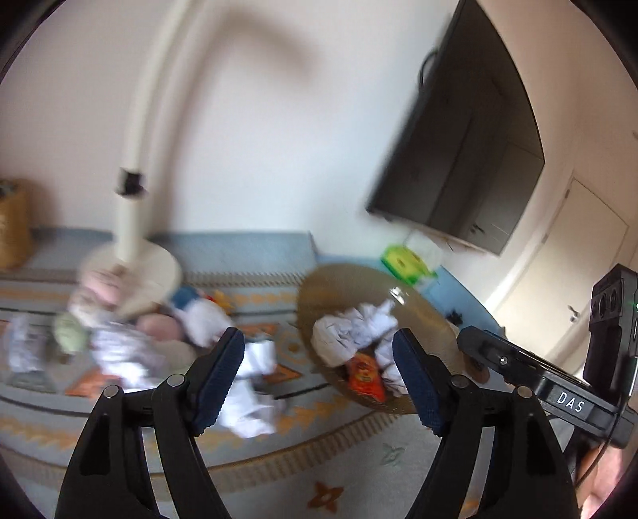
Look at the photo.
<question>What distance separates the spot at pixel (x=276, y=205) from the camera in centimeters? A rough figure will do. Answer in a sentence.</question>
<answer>It's about 44 centimeters away.</answer>
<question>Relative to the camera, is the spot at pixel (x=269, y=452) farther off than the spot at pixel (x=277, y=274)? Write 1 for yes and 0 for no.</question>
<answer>0</answer>
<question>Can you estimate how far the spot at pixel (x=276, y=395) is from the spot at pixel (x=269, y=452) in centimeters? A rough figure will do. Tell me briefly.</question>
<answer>Somewhere around 7 centimeters.</answer>
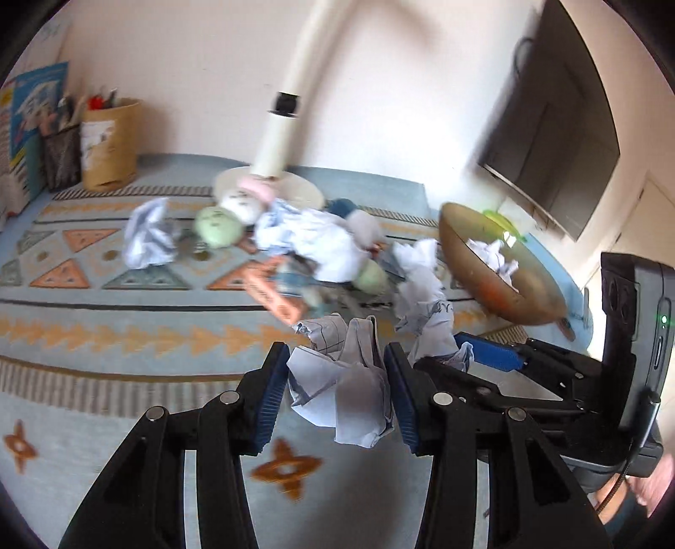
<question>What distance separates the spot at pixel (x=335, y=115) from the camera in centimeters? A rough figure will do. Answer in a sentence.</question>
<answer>It's about 38 centimeters away.</answer>
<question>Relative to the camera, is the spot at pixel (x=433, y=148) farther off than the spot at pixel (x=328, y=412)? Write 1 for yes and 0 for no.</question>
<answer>1</answer>
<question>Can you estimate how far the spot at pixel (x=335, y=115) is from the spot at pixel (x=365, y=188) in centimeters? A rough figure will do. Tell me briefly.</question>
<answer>Somewhere around 15 centimeters.</answer>
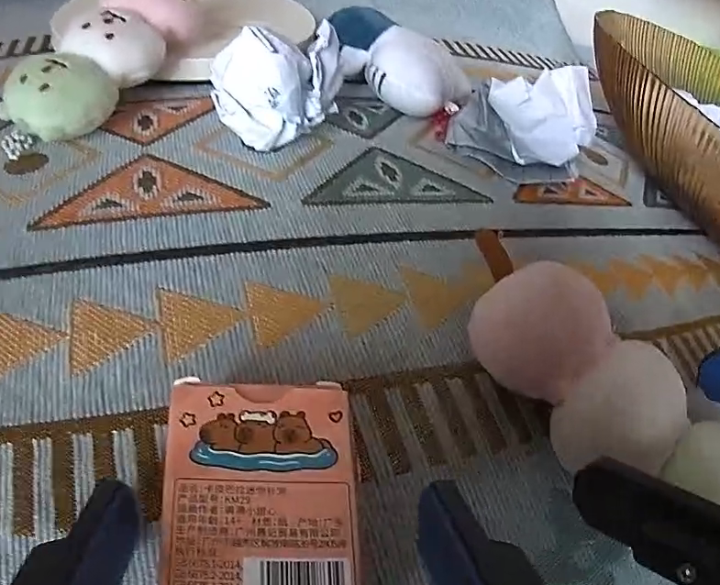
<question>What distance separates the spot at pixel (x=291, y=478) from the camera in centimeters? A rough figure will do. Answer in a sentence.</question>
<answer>It's about 11 centimeters away.</answer>
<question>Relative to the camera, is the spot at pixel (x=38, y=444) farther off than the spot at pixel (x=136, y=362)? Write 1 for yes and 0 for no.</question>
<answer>0</answer>
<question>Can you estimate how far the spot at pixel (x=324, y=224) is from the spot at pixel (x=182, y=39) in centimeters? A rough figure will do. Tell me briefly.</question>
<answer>Somewhere around 12 centimeters.</answer>
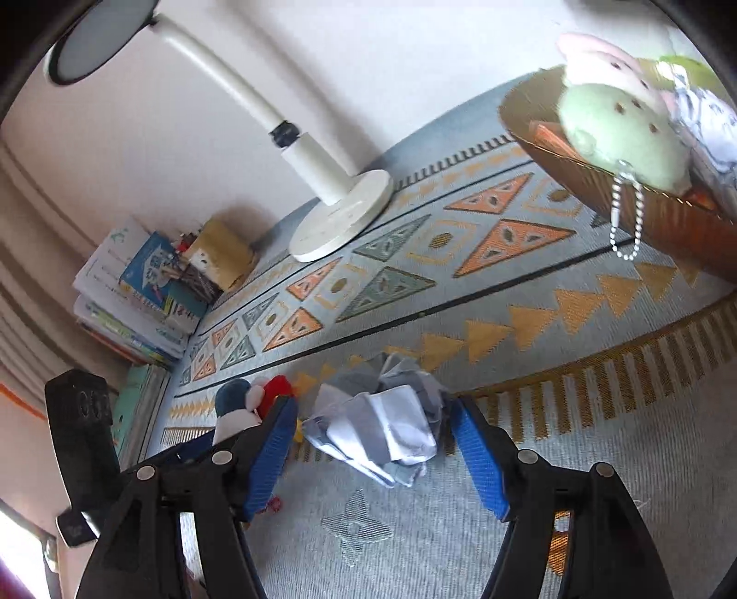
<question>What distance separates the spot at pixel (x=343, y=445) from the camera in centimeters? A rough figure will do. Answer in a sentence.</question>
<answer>It's about 11 centimeters away.</answer>
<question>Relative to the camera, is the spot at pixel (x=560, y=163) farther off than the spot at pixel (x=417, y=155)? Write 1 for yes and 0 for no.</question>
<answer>0</answer>
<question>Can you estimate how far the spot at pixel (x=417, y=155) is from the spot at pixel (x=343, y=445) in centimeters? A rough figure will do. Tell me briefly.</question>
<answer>Somewhere around 36 centimeters.</answer>
